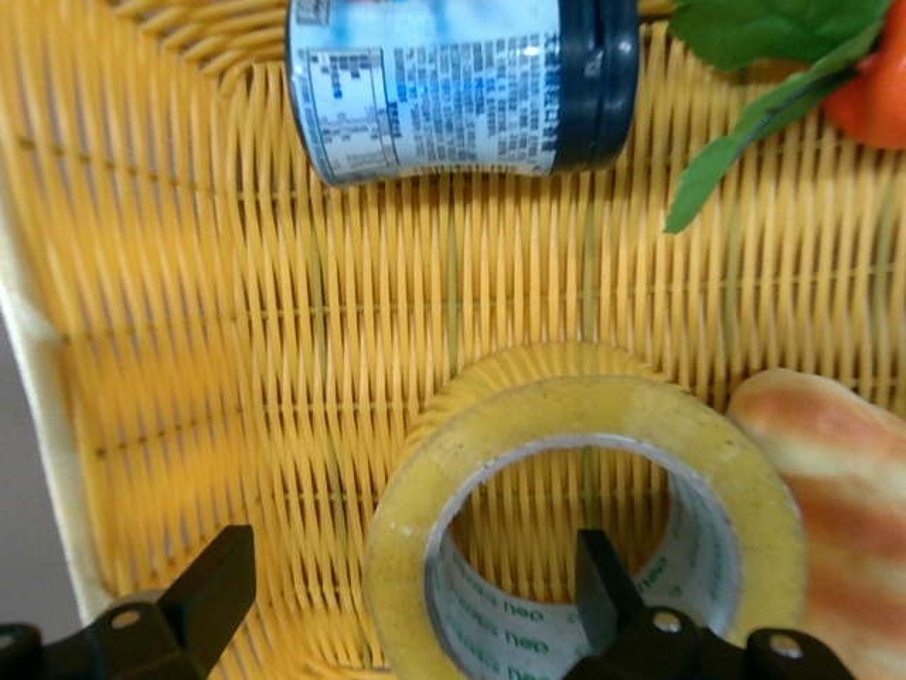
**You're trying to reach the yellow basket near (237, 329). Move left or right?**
Left

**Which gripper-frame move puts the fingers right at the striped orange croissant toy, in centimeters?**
11.4 centimetres right, then 3.3 centimetres up, then 1.3 centimetres back

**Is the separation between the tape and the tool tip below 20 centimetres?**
Yes

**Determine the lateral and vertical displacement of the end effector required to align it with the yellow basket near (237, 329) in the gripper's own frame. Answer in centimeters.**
6.4 centimetres left, then 6.1 centimetres up

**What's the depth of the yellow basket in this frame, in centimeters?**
18.6 centimetres

